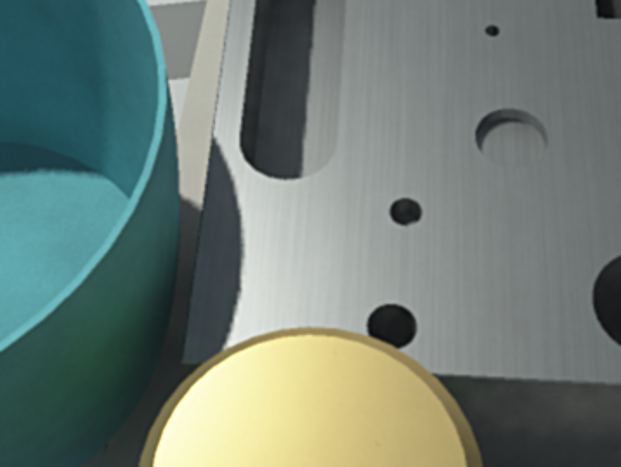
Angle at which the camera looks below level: 60 deg
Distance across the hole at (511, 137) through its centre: 21 millimeters
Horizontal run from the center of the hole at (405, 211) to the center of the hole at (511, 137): 40 millimeters
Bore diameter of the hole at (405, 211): 9 millimeters
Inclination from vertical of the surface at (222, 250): 90 deg
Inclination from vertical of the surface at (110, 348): 5 deg
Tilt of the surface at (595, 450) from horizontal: 90 deg
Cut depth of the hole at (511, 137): 5 millimeters
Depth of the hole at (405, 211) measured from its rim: 8 millimeters
